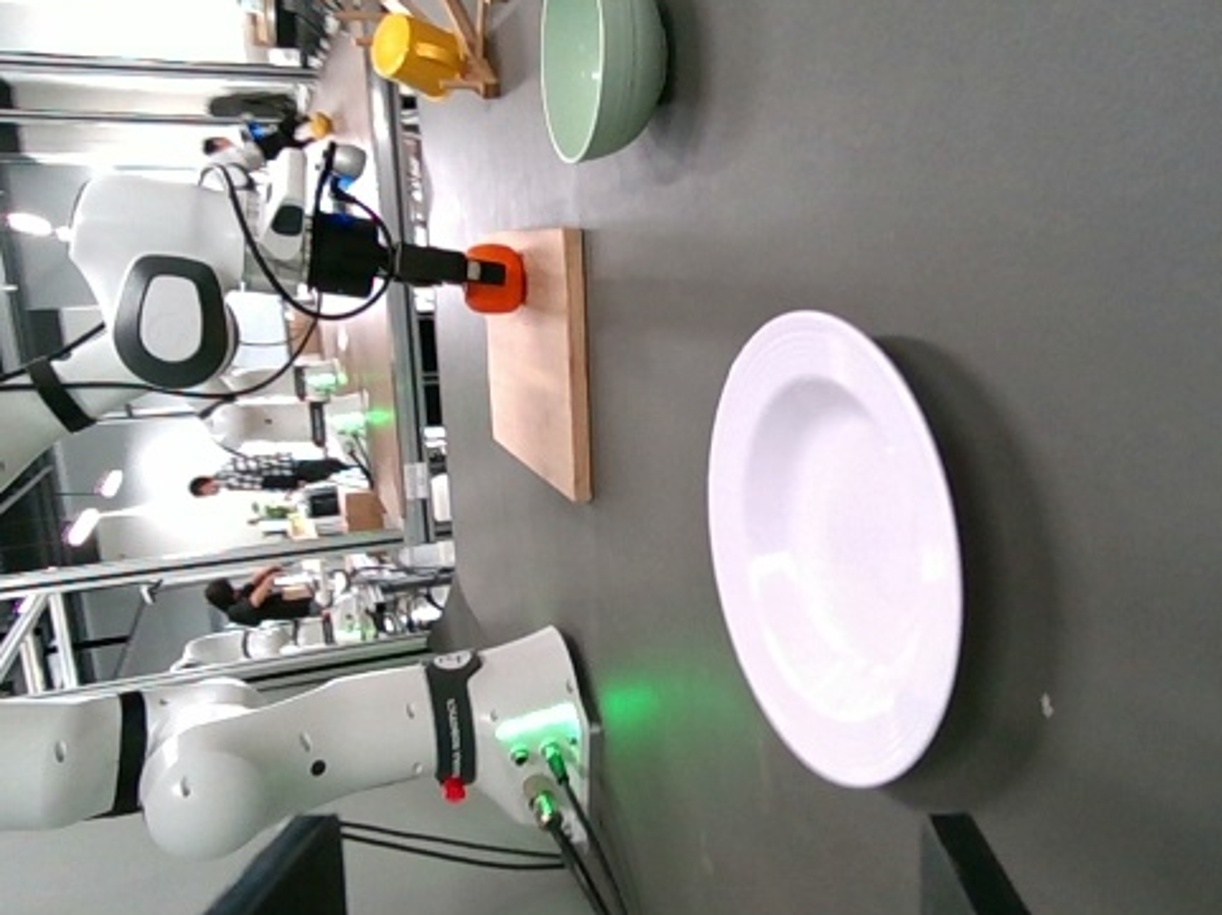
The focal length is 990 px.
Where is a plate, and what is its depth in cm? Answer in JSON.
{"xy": [837, 547], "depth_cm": 49.2}
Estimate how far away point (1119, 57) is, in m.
0.313
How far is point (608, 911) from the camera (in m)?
0.961
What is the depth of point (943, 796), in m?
0.444
